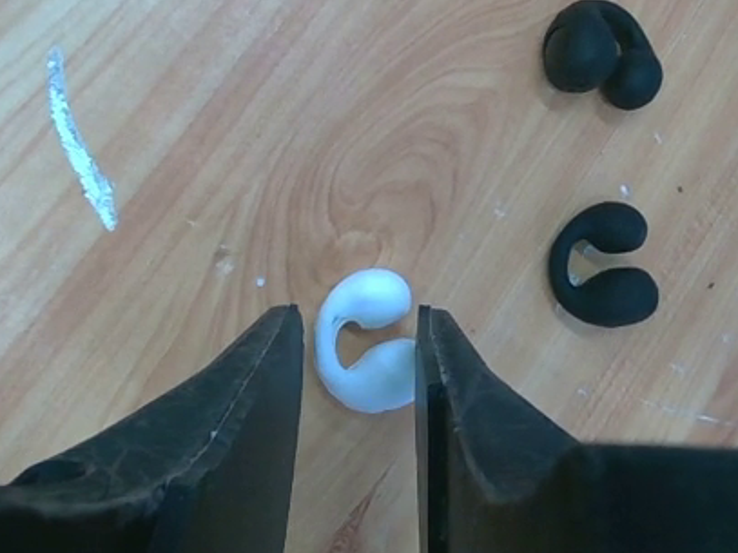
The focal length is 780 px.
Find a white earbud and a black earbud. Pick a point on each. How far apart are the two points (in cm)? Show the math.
White earbud: pixel (367, 301), depth: about 16.0 cm
Black earbud: pixel (613, 301), depth: about 16.7 cm
Gap across the image: about 5.3 cm
Depth gap = 16.7 - 16.0 = 0.7 cm
Straight-line distance = sqrt(gap across the image^2 + depth gap^2) = sqrt(5.3^2 + 0.7^2) = 5.3 cm
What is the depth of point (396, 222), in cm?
16.3
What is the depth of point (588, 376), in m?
0.178
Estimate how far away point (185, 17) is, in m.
0.149
